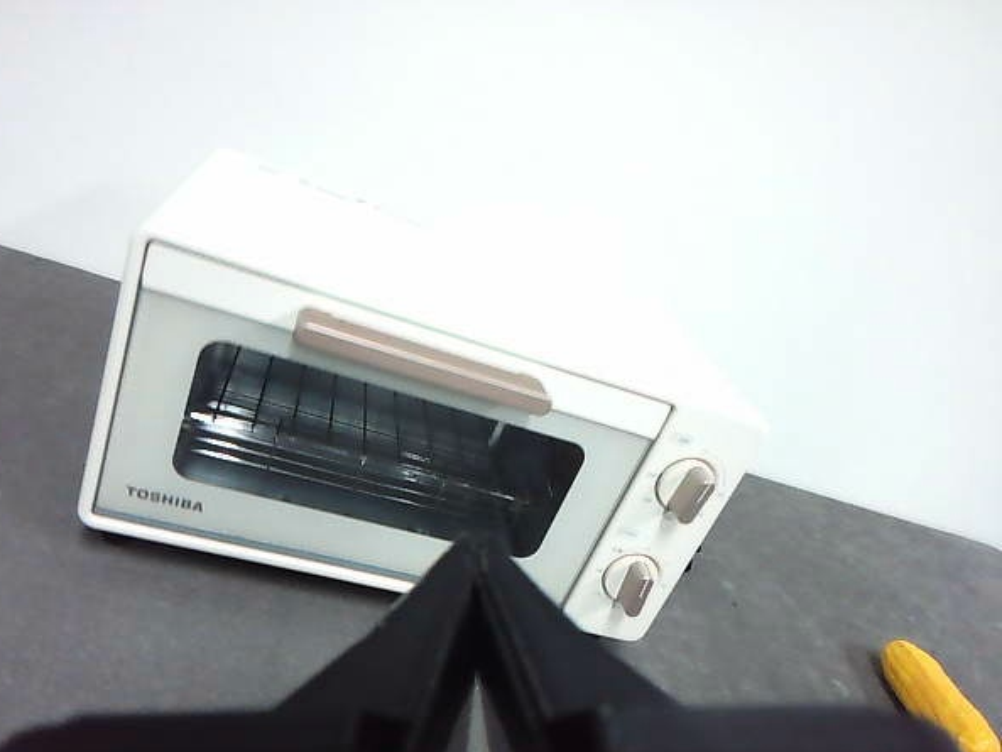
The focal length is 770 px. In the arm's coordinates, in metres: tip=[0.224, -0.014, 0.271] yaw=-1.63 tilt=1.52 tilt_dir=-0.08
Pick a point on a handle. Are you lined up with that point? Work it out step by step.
Handle: pixel (320, 330)
Spot straight below the gripper: below the picture
Offset right in the picture ≈ -0.057 m
Offset up in the picture ≈ 0.251 m
Picture right, in the arm's axes = (cos(yaw), sin(yaw)) = (cos(-1.63), sin(-1.63)) = (-0.059, -0.998)
Picture up, in the arm's axes = (-sin(yaw), cos(yaw)) = (0.998, -0.059)
Move = offset right × picture right + offset up × picture up = -0.057 × (-0.059, -0.998) + 0.251 × (0.998, -0.059) = (0.254, 0.042) m
Goal = tip + move = (0.224, -0.014) + (0.254, 0.042) = (0.478, 0.028) m
Length of the move = √(0.254² + 0.042²) = 0.257 m
Lined up (within 0.02 m)? 0.257 ≥ 0.02, so no
